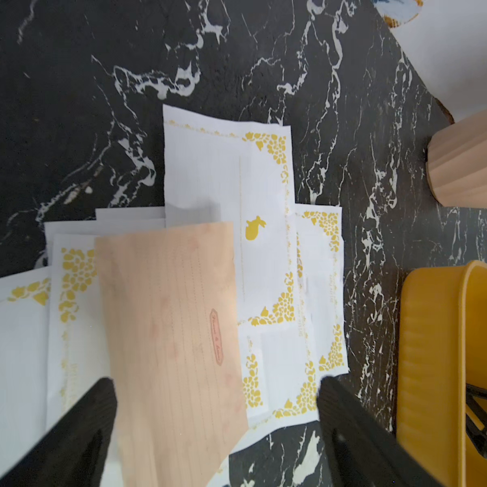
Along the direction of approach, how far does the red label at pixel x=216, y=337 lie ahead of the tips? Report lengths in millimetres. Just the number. 70
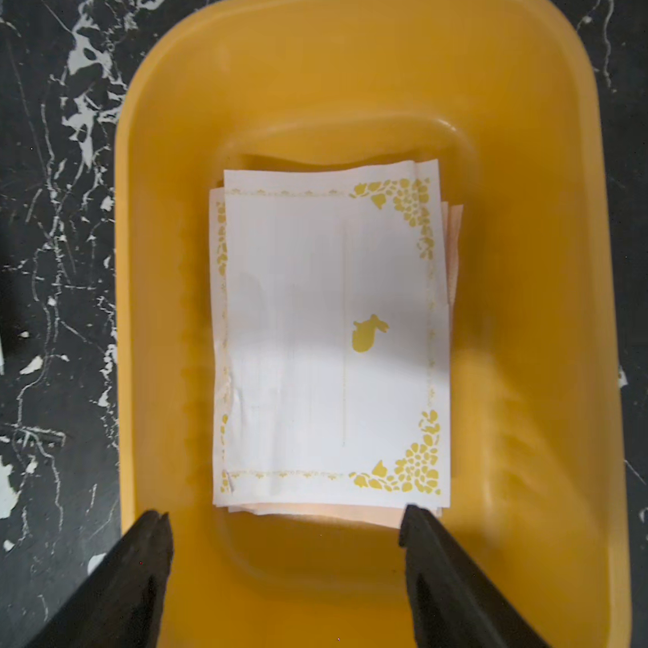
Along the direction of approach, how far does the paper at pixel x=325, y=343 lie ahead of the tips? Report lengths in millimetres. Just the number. 85
